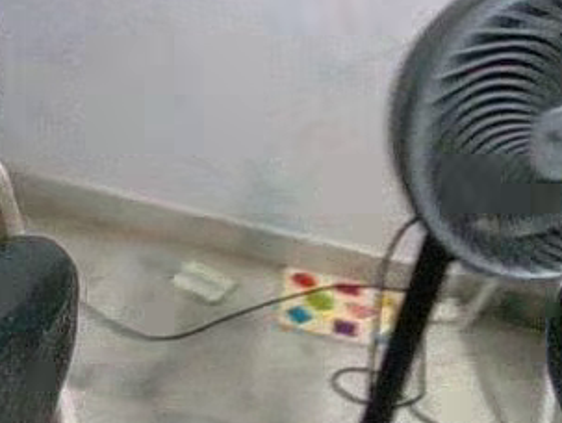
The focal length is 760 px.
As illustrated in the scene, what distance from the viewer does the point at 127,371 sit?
117.9 centimetres

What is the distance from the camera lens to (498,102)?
60.7cm

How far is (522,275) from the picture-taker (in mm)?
656

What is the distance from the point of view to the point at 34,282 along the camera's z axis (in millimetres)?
84

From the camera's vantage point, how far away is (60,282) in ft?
0.30

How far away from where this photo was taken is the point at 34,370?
0.08 m

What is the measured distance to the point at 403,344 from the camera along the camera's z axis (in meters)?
0.82

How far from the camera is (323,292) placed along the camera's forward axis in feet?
4.82
